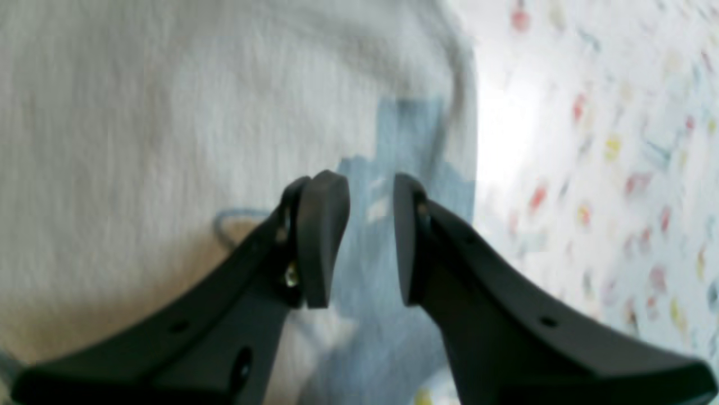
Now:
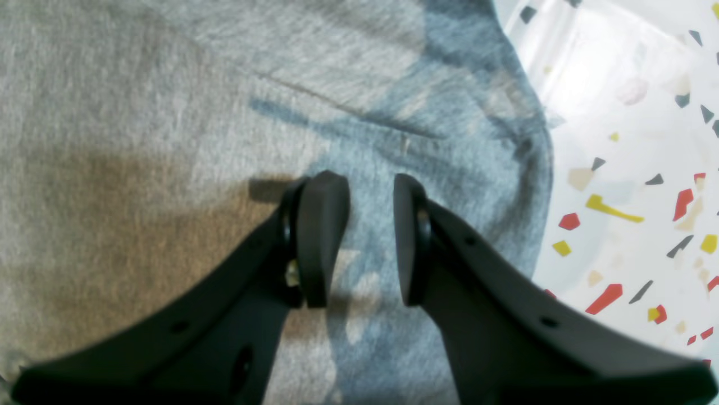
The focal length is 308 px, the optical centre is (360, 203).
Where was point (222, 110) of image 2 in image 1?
[229, 57]
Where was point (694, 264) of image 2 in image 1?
[605, 186]
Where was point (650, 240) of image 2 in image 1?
[568, 165]
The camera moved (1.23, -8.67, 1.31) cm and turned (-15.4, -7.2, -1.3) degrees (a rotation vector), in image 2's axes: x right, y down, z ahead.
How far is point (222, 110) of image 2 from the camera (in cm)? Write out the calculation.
In image 1: (229, 57)
Lens distortion: small
Corrected for the turn = (229, 57) rotated by (15.4, 7.2, 1.3) degrees = (258, -55)
Shift in y = -55 − 110 = -165 px
Pixels from centre = -55 − 203 = -258 px
Depth = (focal length × move down − pixels from centre × move ahead) / shift = (308 × (-8.67) − (-258) × 1.31) / (-165) = (-2670.36 − (-337.98)) / (-165) = -2332.38 / (-165) = 14.1 cm
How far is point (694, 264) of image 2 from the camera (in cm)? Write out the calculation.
In image 1: (605, 186)
Lens distortion: small
Corrected for the turn = (605, 186) rotated by (15.4, 7.2, 1.3) degrees = (694, 99)
Shift in y = 99 − 264 = -165 px
Pixels from centre = 99 − 203 = -104 px
Depth = (focal length × move down − pixels from centre × move ahead) / shift = (308 × (-8.67) − (-104) × 1.31) / (-165) = (-2670.36 − (-136.24)) / (-165) = -2534.12 / (-165) = 15.4 cm
